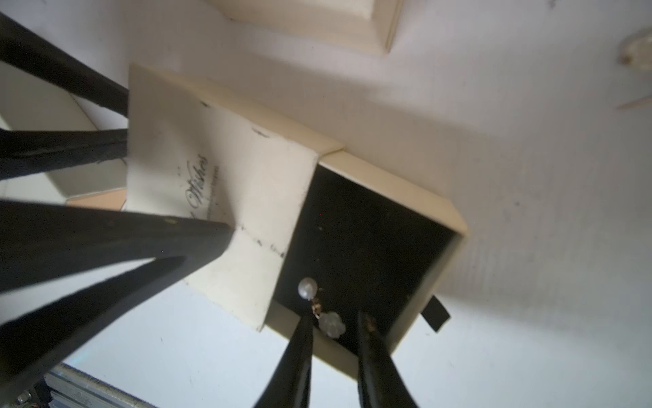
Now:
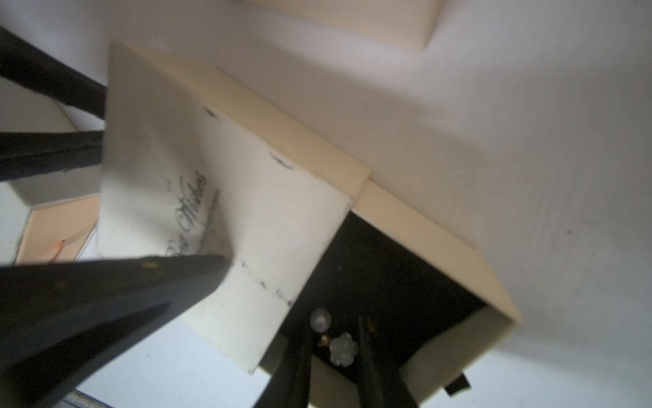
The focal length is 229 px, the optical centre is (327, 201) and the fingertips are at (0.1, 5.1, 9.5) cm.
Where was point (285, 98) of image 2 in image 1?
[277, 99]
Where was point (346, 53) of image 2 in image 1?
[326, 60]
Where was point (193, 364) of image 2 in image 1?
[201, 343]
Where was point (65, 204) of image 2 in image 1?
[94, 196]
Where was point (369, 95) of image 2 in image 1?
[345, 93]
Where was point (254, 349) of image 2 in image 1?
[259, 306]
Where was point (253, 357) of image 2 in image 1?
[259, 314]
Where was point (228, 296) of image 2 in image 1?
[233, 260]
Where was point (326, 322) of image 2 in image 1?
[313, 288]
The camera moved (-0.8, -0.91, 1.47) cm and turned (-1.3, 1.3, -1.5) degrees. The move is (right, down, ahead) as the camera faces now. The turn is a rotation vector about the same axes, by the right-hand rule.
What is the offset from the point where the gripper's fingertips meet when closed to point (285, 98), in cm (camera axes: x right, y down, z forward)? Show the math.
Match in image 1: (277, 99)
Lens distortion: small, but non-square pixels can throw off triangulation
Estimated depth ≈ 8.6 cm
Right of the camera ≈ -1.6 cm
Down from the camera ≈ -3.6 cm
From the fingertips = (right, down, depth) - fingertips = (-1.6, -3.6, 8.6) - (0.1, 5.1, 9.5) = (-1.7, -8.7, -0.9) cm
Is that point where the fingertips would close? no
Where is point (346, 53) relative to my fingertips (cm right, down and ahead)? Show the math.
Match in image 1: (326, 60)
Lens distortion: small
Corrected for the turn = (326, 60) rotated by (1.3, -1.3, 1.5) degrees = (325, 53)
Disparity in x = 325 - 346 = -21 px
Pixels from centre = 325 - 327 = -2 px
Depth = (focal length · move right - pixels from centre · move ahead) / disparity = (229 · (-0.8) - (-2) · 1.47) / (-21) = (-183.2 - (-2.94)) / (-21) = -180.26 / (-21) = 8.6 cm
Right of the camera ≈ 0.7 cm
Down from the camera ≈ -5.2 cm
From the fingertips = (right, down, depth) - fingertips = (0.7, -5.2, 8.6) - (0.1, 5.1, 9.5) = (0.6, -10.3, -0.9) cm
Is that point where the fingertips would close? no
